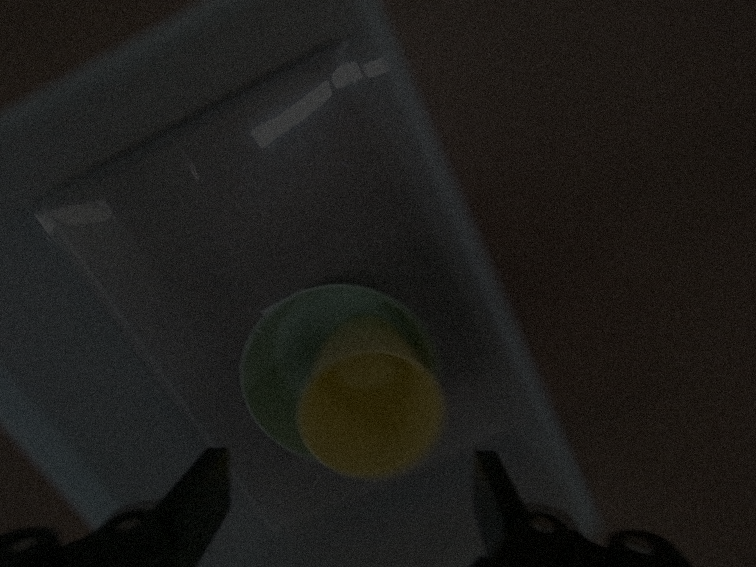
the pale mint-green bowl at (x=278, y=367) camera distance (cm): 32.6
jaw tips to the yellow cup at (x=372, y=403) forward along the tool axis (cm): 14.5
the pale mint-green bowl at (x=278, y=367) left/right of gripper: left
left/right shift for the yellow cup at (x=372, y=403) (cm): 0.4 to the right
